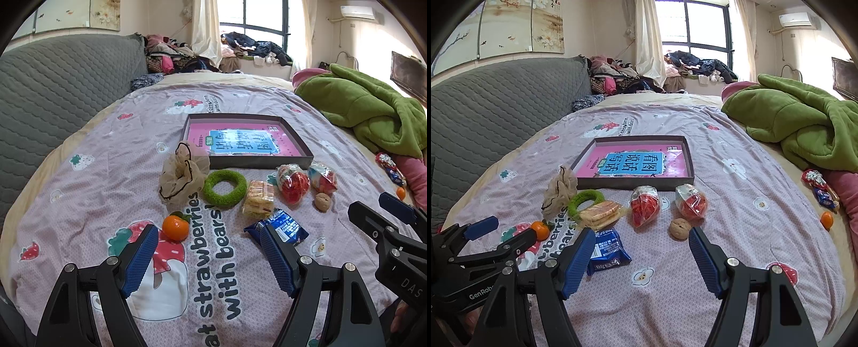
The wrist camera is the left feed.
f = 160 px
Operator: How much distance separates the camera from the walnut at 323,202? (Unit: centimeters)
Robot: The walnut at 323,202 has a depth from the camera of 23.6 cm.
Operator: What is the distance between the camera and the biscuit pack at 259,200? (Unit: centimeters)
Robot: The image puts the biscuit pack at 259,200 at a depth of 20.2 cm.
Operator: Looking at this photo, what's the depth of the beige scrunchie at 180,178? (Unit: centimeters)
Robot: The beige scrunchie at 180,178 has a depth from the camera of 27.5 cm.
Operator: the depth at the blue snack packet at 283,226? (Unit: centimeters)
Robot: As far as I can tell, the blue snack packet at 283,226 is 19.4 cm from the camera.
